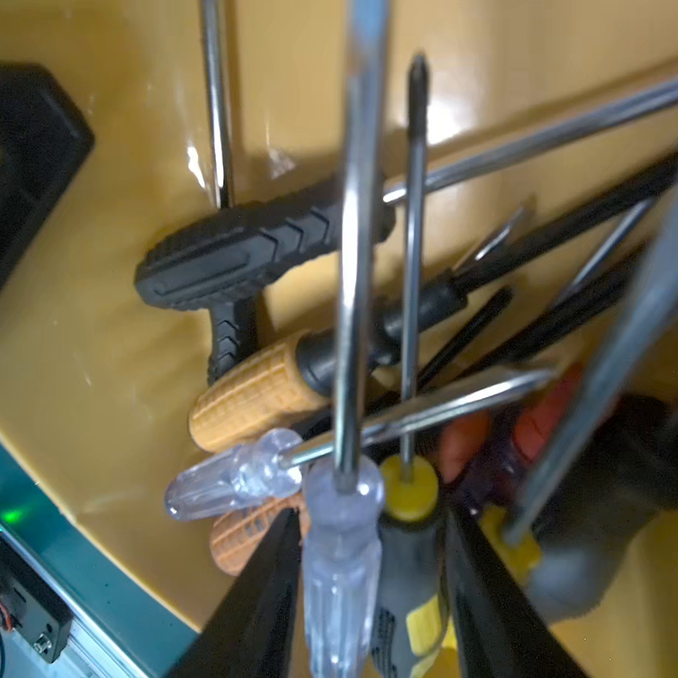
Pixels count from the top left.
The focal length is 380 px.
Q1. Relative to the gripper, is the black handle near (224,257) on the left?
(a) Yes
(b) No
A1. (a)

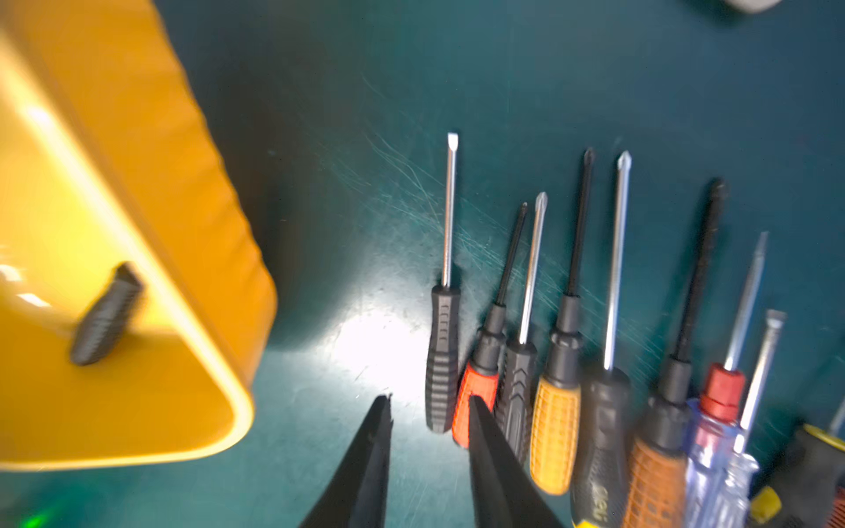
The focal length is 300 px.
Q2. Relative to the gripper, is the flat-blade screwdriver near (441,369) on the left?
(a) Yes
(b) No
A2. (b)

